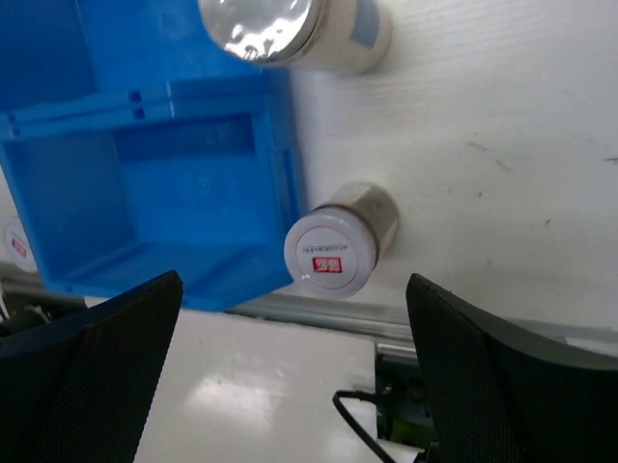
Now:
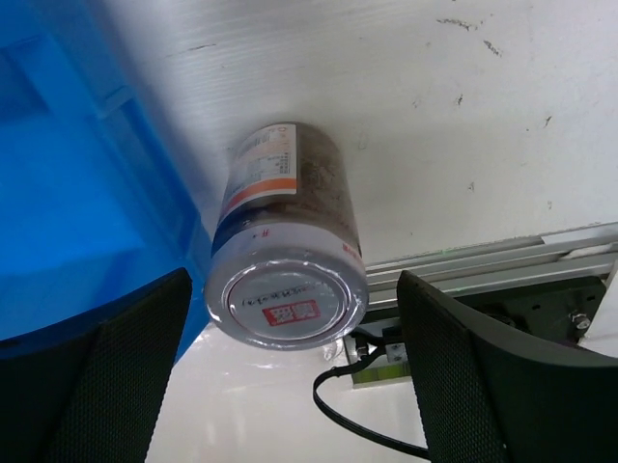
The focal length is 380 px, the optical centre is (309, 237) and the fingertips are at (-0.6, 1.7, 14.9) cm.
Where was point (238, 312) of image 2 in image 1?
[299, 255]
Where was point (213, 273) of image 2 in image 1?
[297, 226]
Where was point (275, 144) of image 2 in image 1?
[355, 188]
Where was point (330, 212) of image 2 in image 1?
[368, 223]
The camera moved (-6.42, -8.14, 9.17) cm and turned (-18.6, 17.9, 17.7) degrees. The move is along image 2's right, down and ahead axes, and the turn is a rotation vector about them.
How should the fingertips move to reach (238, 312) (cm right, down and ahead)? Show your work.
Same point in image 1: (299, 255)
Lens distortion: small
Without the rotation = (299, 255) rotated by (18.6, -17.9, -17.7) degrees = (160, 149)
Parallax in y = 149 - 312 = -163 px
Pixels from centre = 149 - 237 = -88 px
Depth = (focal length · move down - pixels from centre · move ahead) / parallax = (380 · (-8.14) - (-88) · 9.17) / (-163) = (-3093.2 - (-806.96)) / (-163) = -2286.24 / (-163) = 14.0 cm
Right of the camera = (x - centre x) · depth / focal length = (238 - 309) · 14.0 / 380 = -2.6 cm
Down from the camera = (y - centre y) · depth / focal length = (312 - 237) · 14.0 / 380 = 2.8 cm
From the fingertips = (right, down, depth) - fingertips = (-2.6, 2.8, 14.0) - (-0.6, 1.7, 14.9) = (-2.0, 1.1, -0.9) cm
Is that point where the fingertips would close? yes
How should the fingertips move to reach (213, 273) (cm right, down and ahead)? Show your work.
Same point in image 1: (297, 226)
Lens distortion: small
Without the rotation = (297, 226) rotated by (18.6, -17.9, -17.7) degrees = (145, 118)
Parallax in y = 118 - 273 = -155 px
Pixels from centre = 118 - 237 = -119 px
Depth = (focal length · move down - pixels from centre · move ahead) / parallax = (380 · (-8.14) - (-119) · 9.17) / (-155) = (-3093.2 - (-1091.23)) / (-155) = -2001.97 / (-155) = 12.9 cm
Right of the camera = (x - centre x) · depth / focal length = (213 - 309) · 12.9 / 380 = -3.3 cm
Down from the camera = (y - centre y) · depth / focal length = (273 - 237) · 12.9 / 380 = 1.2 cm
From the fingertips = (right, down, depth) - fingertips = (-3.3, 1.2, 12.9) - (-0.6, 1.7, 14.9) = (-2.7, -0.5, -2.0) cm
Is that point where the fingertips would close? no
